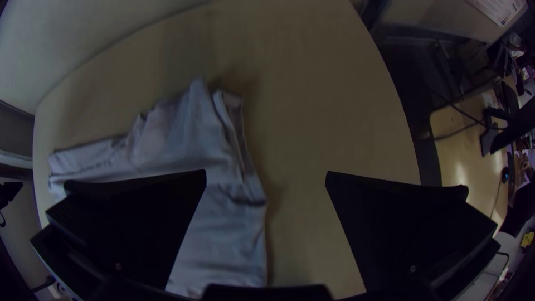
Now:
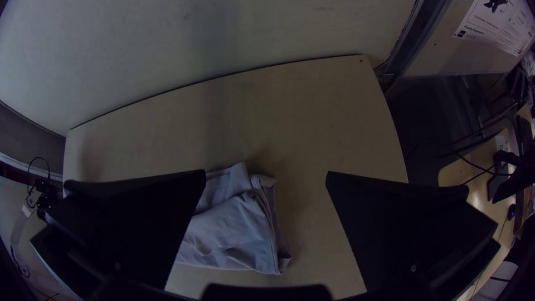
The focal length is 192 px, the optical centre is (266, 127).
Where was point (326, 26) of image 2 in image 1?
out of view
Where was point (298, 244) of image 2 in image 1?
[278, 185]
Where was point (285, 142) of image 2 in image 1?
[254, 60]
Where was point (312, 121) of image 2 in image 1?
[284, 39]
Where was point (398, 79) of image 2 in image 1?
[377, 22]
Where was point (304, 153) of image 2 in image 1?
[277, 70]
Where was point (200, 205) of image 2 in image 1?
[155, 140]
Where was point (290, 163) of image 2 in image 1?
[260, 81]
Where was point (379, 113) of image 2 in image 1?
[360, 36]
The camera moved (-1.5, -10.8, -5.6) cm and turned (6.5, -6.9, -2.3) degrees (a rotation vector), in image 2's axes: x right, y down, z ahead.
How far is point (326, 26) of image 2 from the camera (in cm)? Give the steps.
In image 1: out of view, so can't triangulate
Depth: about 35.4 cm
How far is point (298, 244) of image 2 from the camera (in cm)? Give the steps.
In image 1: (278, 185)
Lens distortion: too large to triangulate
Depth: about 31.0 cm
